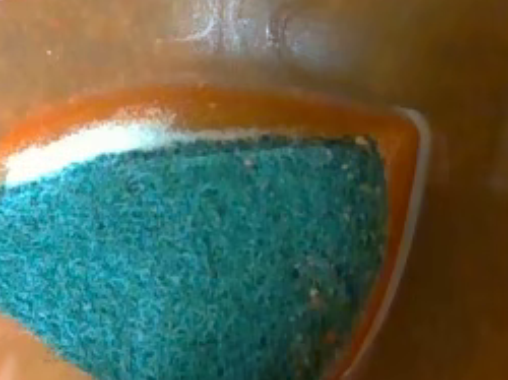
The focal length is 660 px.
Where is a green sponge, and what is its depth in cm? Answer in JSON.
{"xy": [183, 257], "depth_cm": 7.5}
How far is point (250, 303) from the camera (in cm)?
7.4
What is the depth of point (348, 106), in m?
0.083
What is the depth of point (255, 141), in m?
0.076
